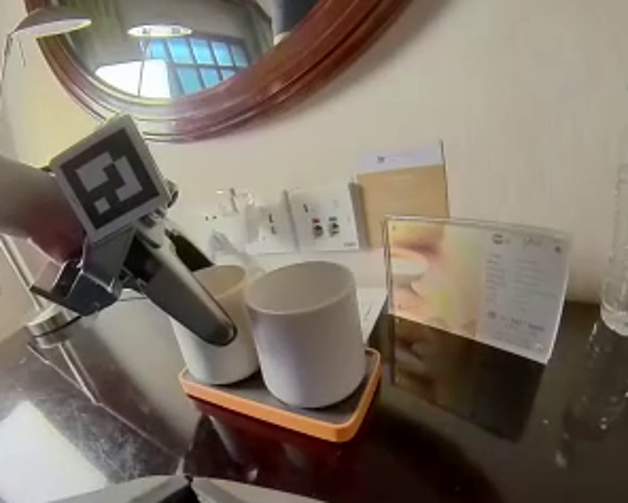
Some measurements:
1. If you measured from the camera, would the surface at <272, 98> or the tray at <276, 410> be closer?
The tray at <276, 410>
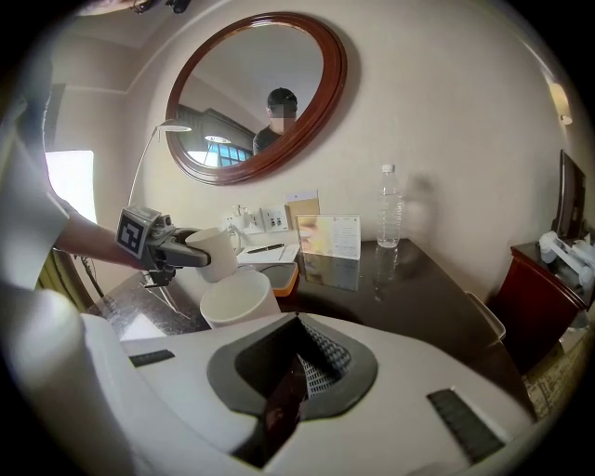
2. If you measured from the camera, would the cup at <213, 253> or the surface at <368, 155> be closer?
The cup at <213, 253>
